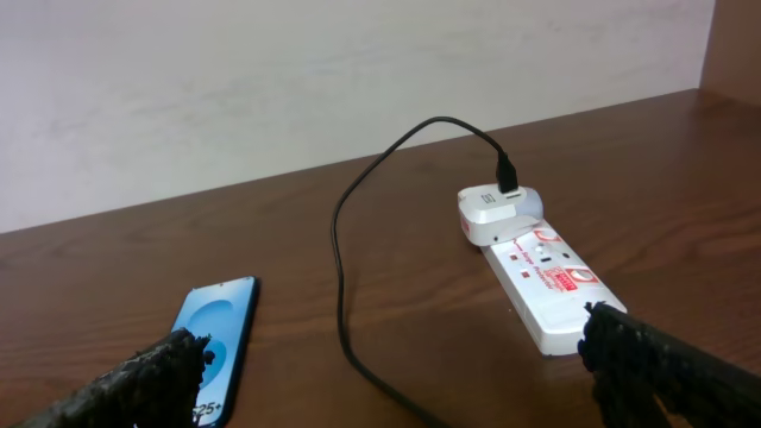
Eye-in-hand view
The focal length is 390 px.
**How much approach distance remains between the fingertips and the phone? Use meters.**
0.216m

**By how much, and which way, is the phone off to the side of the gripper? Use meters.**
Left by 0.146m

**To center the gripper on the white adapter located at [551, 283], go left or right?**
Right

**Along the approach direction, how far is the white adapter located at [551, 283] past the fingertips? Use meters.**
0.167m

